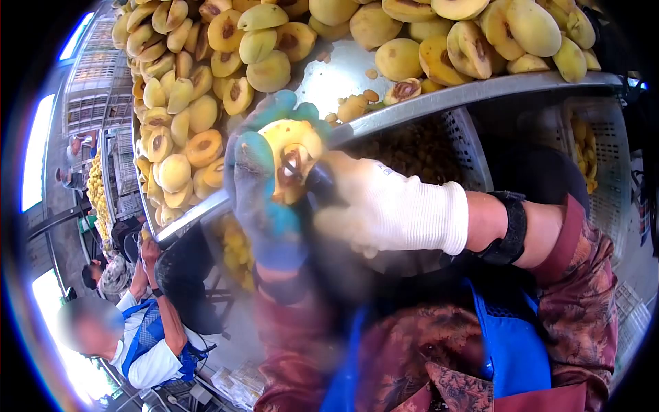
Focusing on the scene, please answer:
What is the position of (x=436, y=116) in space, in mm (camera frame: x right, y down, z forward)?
(255, -268, 525)

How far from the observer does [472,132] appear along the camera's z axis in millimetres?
314

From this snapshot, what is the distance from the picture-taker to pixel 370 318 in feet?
0.70

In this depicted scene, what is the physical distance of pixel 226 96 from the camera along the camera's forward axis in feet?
0.84

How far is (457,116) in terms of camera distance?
0.34 m

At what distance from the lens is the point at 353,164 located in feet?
0.49

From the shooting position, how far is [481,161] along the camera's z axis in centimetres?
32.0

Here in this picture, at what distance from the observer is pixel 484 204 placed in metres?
0.12

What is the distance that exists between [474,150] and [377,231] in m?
0.30

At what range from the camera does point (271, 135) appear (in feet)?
0.42

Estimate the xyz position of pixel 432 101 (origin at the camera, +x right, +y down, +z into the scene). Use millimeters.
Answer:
(81, -105, 173)

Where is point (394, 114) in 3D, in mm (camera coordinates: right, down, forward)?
(45, -93, 185)

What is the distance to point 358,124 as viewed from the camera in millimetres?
198

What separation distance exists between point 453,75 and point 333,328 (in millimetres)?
316
